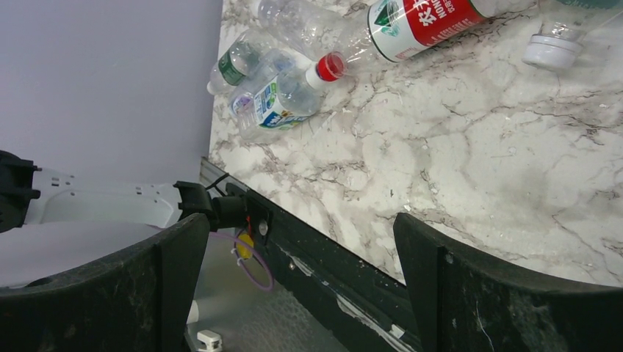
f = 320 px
What's the minimum gripper opening that fits around the white-labelled bottle at (286, 102)?

approximately 2.8 inches

Is it the white-labelled bottle at (286, 102) or the white cap at (550, 54) that's farther from the camera?

the white-labelled bottle

